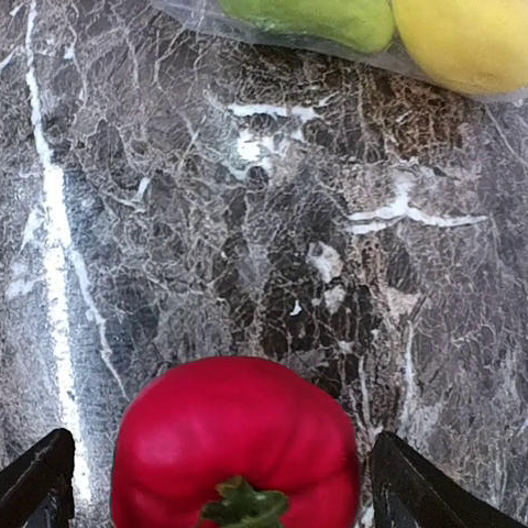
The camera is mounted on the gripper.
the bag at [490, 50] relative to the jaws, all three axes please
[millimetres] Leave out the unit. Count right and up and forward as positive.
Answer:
101, 117, 66
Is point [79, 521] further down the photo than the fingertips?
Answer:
yes
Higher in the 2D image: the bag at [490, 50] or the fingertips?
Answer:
the bag at [490, 50]
